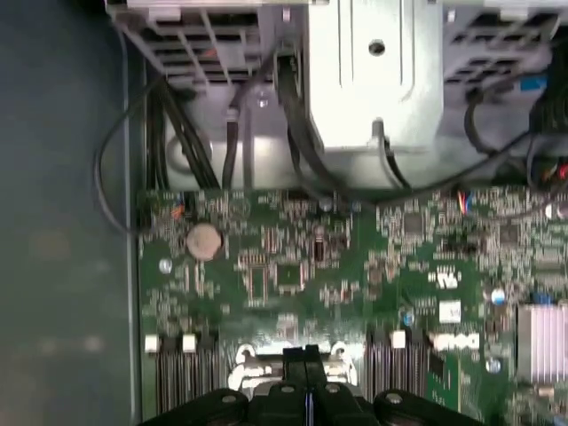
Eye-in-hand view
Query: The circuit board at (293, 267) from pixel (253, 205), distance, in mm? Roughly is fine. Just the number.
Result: 43
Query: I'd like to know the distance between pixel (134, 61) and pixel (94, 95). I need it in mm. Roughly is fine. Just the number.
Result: 49
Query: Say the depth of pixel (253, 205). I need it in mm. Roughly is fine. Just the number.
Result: 207
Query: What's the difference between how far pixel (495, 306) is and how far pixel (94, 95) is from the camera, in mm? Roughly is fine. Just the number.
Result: 43
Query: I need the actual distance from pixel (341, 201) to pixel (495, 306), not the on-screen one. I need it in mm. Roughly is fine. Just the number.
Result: 112
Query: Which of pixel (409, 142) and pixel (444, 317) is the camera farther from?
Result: pixel (444, 317)
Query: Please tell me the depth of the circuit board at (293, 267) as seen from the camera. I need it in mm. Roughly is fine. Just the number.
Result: 208
